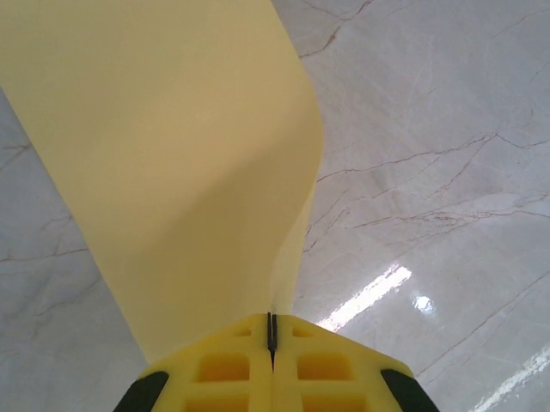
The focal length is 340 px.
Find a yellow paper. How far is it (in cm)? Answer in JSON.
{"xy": [167, 112], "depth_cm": 12.7}
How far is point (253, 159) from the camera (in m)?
0.133
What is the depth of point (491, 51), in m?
0.159
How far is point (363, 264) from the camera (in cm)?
14.2
